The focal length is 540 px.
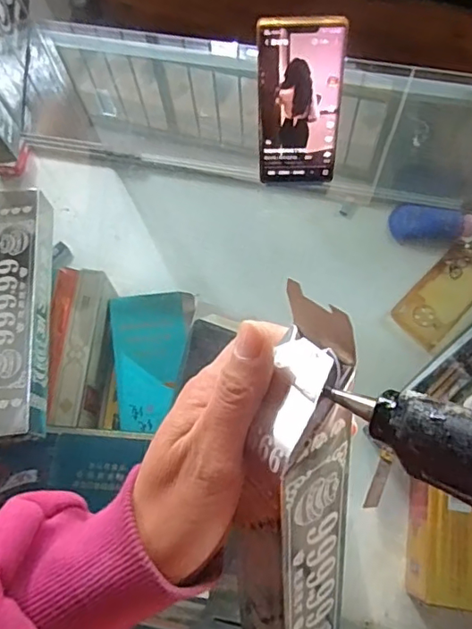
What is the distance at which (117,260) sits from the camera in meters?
0.767

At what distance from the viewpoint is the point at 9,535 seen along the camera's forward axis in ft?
0.763

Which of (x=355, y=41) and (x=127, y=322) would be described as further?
(x=355, y=41)

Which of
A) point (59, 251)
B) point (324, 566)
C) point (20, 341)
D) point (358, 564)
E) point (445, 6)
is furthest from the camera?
point (445, 6)

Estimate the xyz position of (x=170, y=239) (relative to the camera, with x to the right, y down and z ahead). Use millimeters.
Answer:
(-95, -108, 775)

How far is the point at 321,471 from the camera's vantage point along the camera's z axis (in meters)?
0.222

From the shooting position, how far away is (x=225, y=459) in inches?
8.36

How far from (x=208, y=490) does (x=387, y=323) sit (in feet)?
1.806

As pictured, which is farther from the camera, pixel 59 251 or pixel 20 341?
pixel 59 251

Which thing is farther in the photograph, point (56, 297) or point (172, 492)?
point (56, 297)

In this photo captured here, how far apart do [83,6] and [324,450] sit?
64.66 inches

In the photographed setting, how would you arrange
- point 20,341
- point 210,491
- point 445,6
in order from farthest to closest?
point 445,6 → point 20,341 → point 210,491

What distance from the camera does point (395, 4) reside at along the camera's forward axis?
1.295m

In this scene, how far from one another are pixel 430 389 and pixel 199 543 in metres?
0.470

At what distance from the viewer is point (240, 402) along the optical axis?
0.696 ft

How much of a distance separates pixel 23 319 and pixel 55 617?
0.942ft

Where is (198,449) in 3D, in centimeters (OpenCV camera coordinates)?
(-1.5, 5.4, 21.5)

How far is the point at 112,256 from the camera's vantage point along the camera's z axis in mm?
767

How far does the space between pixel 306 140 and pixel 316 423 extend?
0.353 m

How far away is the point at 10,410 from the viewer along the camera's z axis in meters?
0.436

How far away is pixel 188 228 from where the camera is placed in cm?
77.5

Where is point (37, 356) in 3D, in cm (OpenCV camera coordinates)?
(-17.1, 3.5, 46.4)

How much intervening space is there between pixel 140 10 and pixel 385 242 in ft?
3.615
